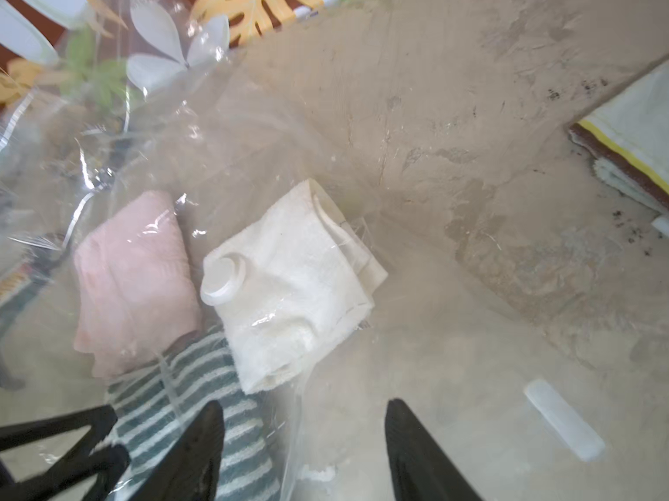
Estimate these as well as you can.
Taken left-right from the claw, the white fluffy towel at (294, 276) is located 1 cm to the left.
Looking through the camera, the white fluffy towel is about 27 cm away.
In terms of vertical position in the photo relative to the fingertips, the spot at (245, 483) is further down.
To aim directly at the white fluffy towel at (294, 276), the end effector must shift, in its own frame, down.
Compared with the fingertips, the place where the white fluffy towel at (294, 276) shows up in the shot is higher.
